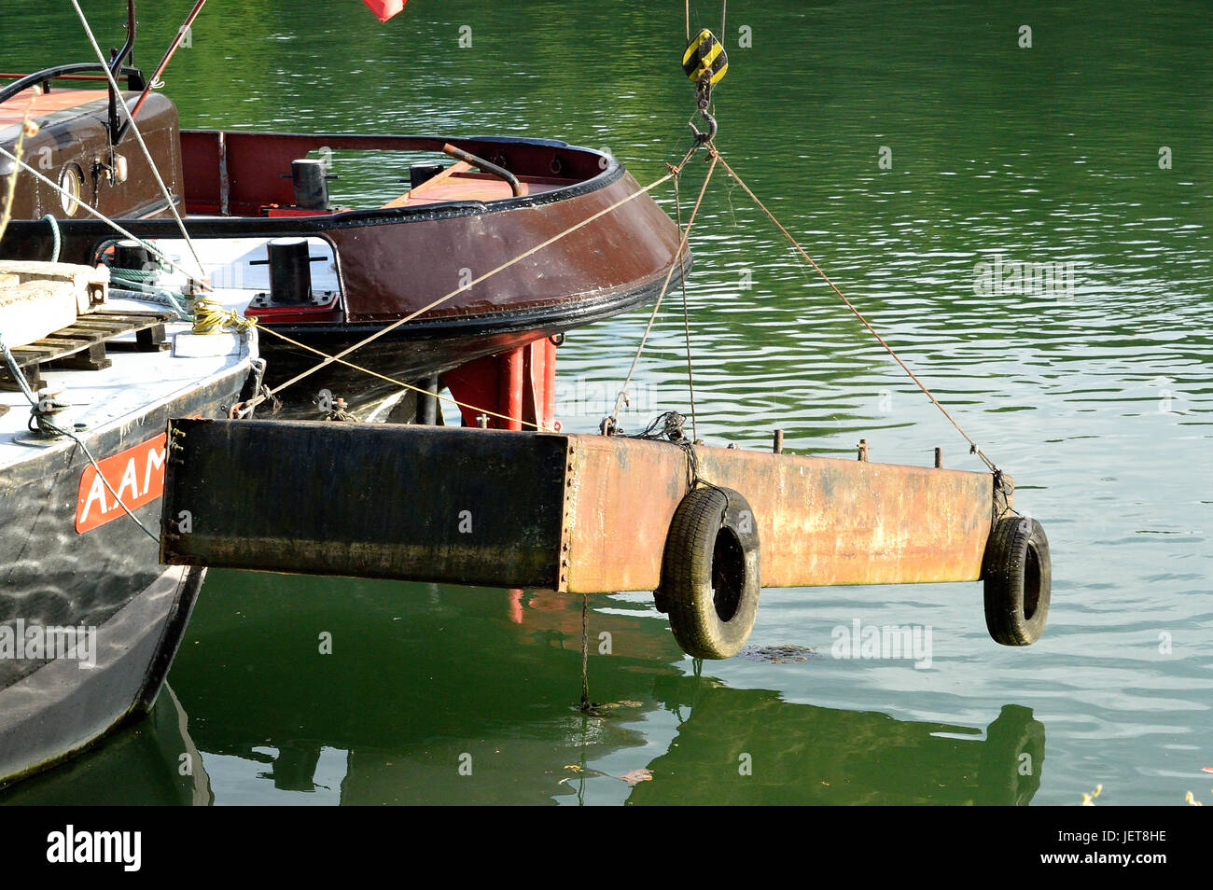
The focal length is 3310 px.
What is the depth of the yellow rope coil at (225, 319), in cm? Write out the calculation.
Opposite edges: (192, 321), (255, 321)
Physical size ≈ 25.3 cm
Apparent size = 255 − 192 = 63 px
Depth = focal length × physical size / apparent size = 3310 × 25.3 / 63 = 1329.3 cm
